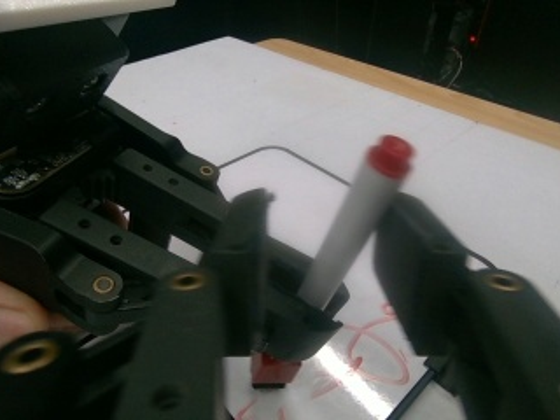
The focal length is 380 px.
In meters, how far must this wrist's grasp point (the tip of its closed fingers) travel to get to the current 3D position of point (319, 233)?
0.128

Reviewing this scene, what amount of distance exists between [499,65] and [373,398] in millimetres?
1817

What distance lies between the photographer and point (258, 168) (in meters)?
0.297

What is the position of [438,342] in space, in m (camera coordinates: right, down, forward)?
(0.033, 0.027, 0.077)

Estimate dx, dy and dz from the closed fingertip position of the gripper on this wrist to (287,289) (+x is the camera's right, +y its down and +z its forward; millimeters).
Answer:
(-10, 20, 12)

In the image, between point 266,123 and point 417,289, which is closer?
point 417,289

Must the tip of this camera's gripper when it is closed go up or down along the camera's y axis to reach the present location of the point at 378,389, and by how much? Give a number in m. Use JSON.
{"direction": "down", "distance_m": 0.071}

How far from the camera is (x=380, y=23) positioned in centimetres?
134.3

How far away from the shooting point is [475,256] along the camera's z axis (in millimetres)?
217

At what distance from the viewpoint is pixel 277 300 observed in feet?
0.375

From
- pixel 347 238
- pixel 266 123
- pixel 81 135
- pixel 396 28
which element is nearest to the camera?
pixel 347 238

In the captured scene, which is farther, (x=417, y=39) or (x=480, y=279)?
(x=417, y=39)

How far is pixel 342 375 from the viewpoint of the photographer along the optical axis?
0.551 ft

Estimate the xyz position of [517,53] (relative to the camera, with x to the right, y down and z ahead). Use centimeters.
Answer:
(96.1, -63.6, 150.0)

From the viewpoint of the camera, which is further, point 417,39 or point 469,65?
point 469,65

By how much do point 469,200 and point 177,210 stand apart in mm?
213

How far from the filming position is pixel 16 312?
0.102m

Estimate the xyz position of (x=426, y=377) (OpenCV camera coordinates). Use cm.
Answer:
(6.5, 7.4, 16.5)

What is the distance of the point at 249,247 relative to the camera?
73 millimetres

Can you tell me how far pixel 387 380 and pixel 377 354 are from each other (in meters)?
0.013

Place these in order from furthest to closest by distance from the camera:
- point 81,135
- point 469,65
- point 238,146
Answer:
1. point 469,65
2. point 238,146
3. point 81,135

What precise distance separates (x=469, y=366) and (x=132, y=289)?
8.5 centimetres

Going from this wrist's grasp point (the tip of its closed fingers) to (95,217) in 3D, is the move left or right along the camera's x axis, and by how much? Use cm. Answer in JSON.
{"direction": "left", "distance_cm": 6.6}

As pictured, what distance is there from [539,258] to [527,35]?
5.352 ft

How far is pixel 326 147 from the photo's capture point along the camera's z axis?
325 millimetres

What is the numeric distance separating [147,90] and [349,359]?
37.5 cm

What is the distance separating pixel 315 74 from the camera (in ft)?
1.490
